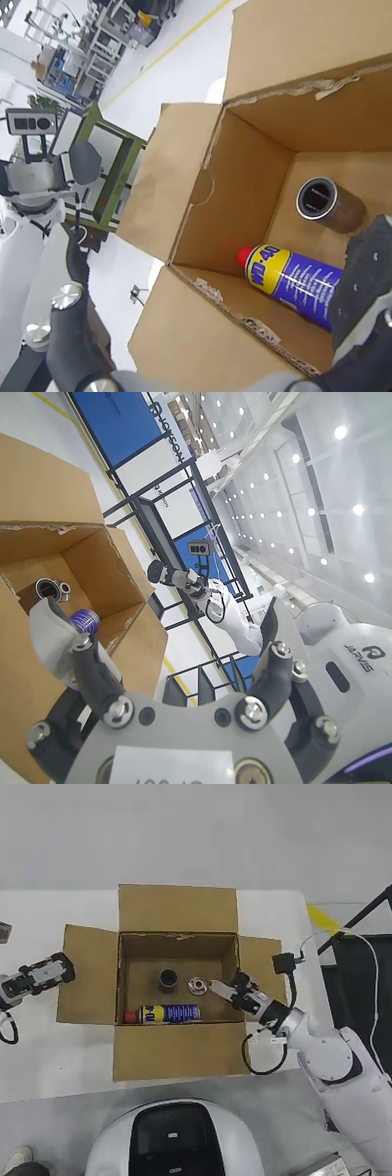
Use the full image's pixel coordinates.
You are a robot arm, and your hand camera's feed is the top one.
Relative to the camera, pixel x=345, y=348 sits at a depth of 71 millimeters.
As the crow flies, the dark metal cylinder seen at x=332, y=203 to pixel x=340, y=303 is 230 millimeters.
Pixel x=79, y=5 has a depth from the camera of 5179 millimeters.
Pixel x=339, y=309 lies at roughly 84 millimeters from the camera.
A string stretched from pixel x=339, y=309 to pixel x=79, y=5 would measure 6545 millimeters.
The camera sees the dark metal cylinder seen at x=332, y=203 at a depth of 290 millimeters.
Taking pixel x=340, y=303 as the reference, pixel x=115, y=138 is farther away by 1874 millimeters.
